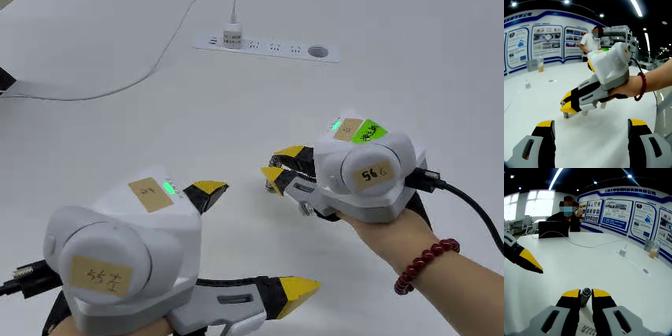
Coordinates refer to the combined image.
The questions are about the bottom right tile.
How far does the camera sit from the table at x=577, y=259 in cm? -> 28.4
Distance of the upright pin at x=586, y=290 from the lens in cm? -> 10.1
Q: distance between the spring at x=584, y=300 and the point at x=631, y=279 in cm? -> 20.1
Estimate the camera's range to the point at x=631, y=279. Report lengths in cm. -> 22.1
